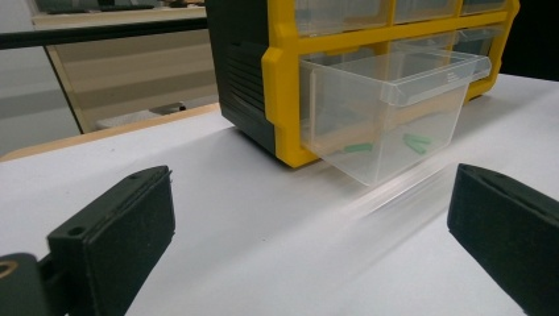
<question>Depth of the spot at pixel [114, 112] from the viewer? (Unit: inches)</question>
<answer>49.0 in</answer>
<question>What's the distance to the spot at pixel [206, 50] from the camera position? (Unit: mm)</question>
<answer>1377 mm</answer>
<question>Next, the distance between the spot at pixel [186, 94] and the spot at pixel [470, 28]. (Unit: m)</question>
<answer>1.265 m</answer>
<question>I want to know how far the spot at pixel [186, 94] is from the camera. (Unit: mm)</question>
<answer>1402 mm</answer>
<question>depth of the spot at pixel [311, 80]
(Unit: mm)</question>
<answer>222 mm</answer>
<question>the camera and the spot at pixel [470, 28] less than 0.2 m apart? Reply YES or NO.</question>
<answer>NO</answer>
